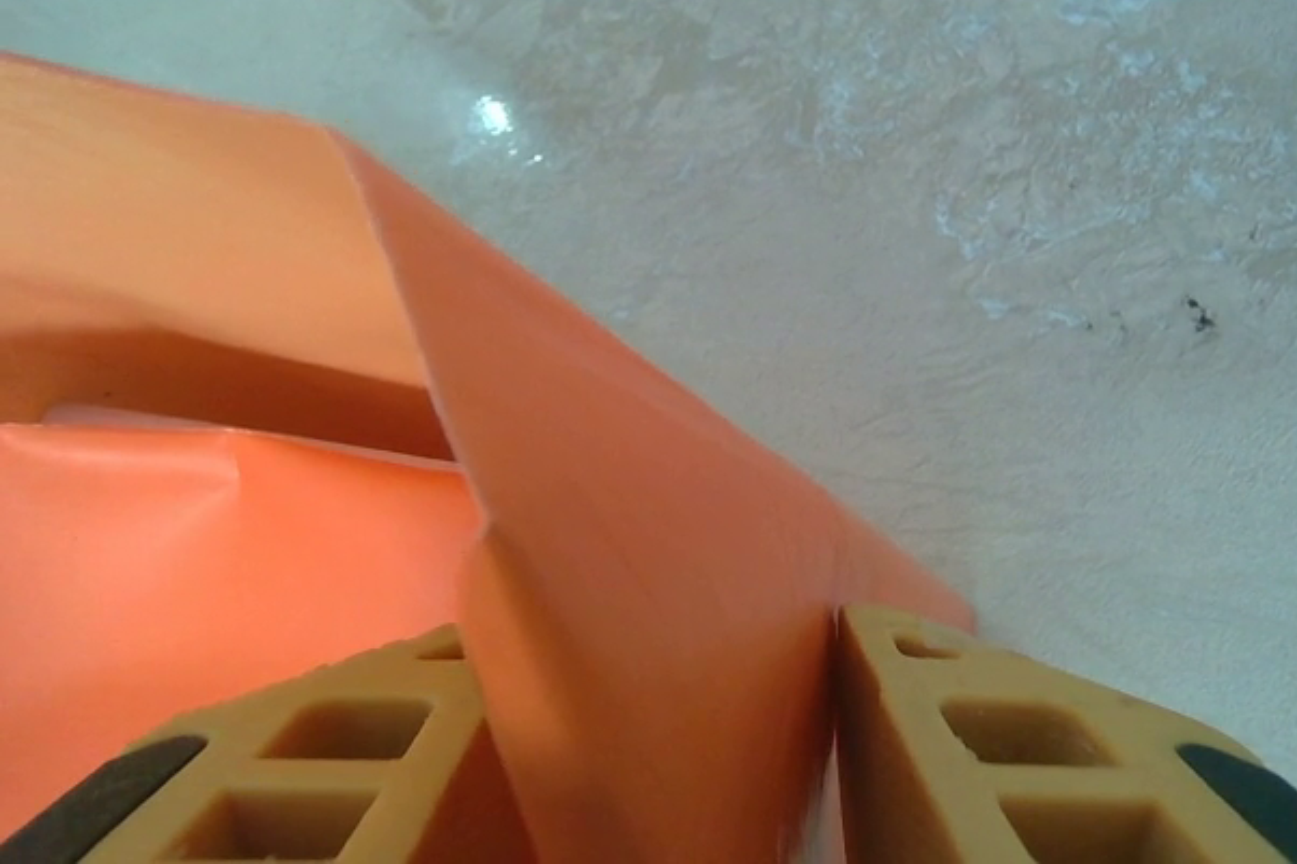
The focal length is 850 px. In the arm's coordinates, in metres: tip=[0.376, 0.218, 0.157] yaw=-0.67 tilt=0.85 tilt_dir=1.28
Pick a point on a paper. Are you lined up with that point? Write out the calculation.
Paper: pixel (604, 541)
Spot straight below the gripper: (912, 627)
Gap right in the picture ~ 0.005 m, after correcting for the viewing angle (in raw pixels, the point is left of the landing spot)
Gap up in the picture ~ 0.009 m
Picture right, in the arm's axes = (cos(yaw), sin(yaw)) = (cos(-0.67), sin(-0.67)) = (0.784, -0.621)
Picture up, in the arm's axes = (-sin(yaw), cos(yaw)) = (0.621, 0.784)
Move = gap right * picture right + gap up * picture up = 0.005 * (0.784, -0.621) + 0.009 * (0.621, 0.784) = (0.010, 0.004) m
New position = tip + move = (0.376, 0.218) + (0.010, 0.004) = (0.386, 0.222) m
Length of the move = sqrt(0.010**2 + 0.004**2) = 0.011 m
Lined up (within 0.02 m)? 0.011 < 0.02, so yes
